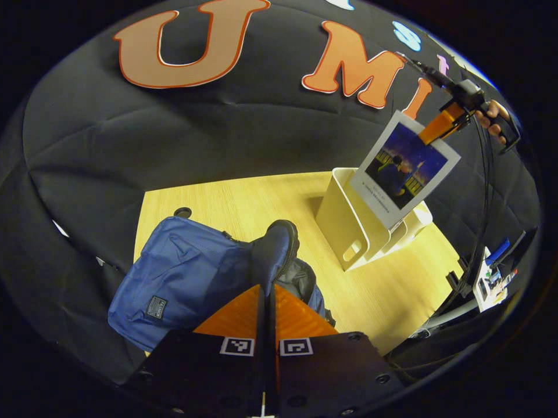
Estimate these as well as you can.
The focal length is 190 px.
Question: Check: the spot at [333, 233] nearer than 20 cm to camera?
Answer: no

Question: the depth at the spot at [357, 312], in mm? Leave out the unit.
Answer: 379

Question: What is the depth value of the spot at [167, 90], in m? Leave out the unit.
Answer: 0.291

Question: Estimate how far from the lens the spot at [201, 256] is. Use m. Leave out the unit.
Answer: 0.324

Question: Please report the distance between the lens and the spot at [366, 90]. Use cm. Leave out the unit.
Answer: 43.3

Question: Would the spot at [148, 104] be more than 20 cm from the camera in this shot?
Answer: yes

